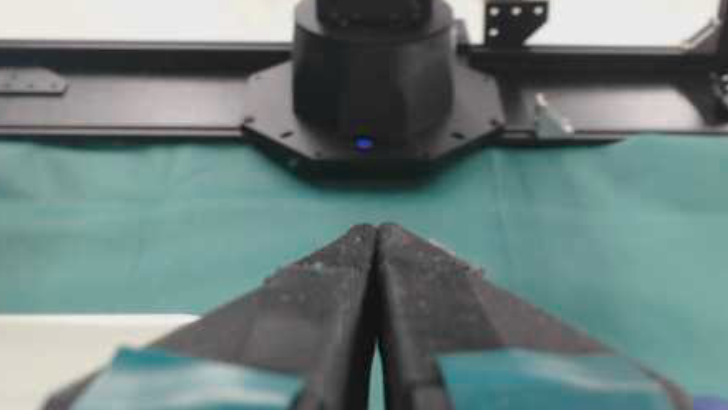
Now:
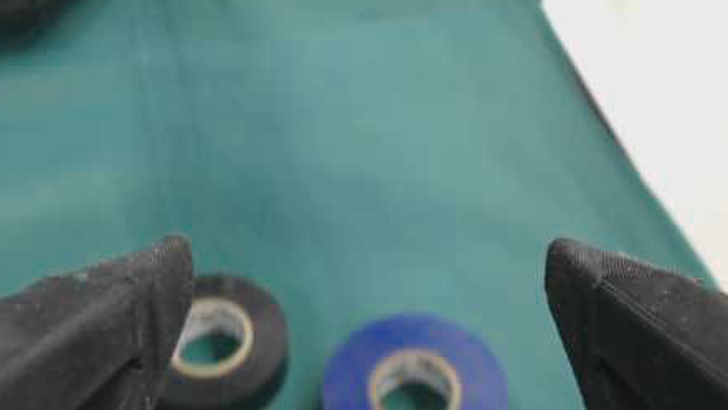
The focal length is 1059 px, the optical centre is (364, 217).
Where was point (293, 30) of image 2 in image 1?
[622, 207]
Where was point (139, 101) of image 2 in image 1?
[498, 234]
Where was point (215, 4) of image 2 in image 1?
[561, 182]
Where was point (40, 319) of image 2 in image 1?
on the gripper
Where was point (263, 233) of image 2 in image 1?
[592, 333]
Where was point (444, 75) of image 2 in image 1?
out of view
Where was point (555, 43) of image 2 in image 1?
out of view
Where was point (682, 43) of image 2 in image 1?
out of view
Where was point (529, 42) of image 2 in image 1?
out of view
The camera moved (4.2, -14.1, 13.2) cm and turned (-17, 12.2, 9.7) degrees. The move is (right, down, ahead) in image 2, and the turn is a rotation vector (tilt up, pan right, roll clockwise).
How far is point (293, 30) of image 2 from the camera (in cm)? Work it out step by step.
In image 1: (622, 207)
Lens distortion: small
Without the rotation = (622, 207) rotated by (17, -12.2, -9.7) degrees = (366, -139)
Parallax in y = -139 − 30 = -169 px
Pixels from centre = -139 − 217 = -356 px
Depth = (focal length × move down − pixels from centre × move ahead) / parallax = (1059 × (-14.1) − (-356) × 13.2) / (-169) = (-14931.9 − (-4699.2)) / (-169) = -10232.7 / (-169) = 60.5 cm
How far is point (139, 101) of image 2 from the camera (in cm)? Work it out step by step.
In image 1: (498, 234)
Lens distortion: small
Without the rotation = (498, 234) rotated by (17, -12.2, -9.7) degrees = (245, -92)
Parallax in y = -92 − 101 = -193 px
Pixels from centre = -92 − 217 = -309 px
Depth = (focal length × move down − pixels from centre × move ahead) / parallax = (1059 × (-14.1) − (-309) × 13.2) / (-193) = (-14931.9 − (-4078.8)) / (-193) = -10853.1 / (-193) = 56.2 cm
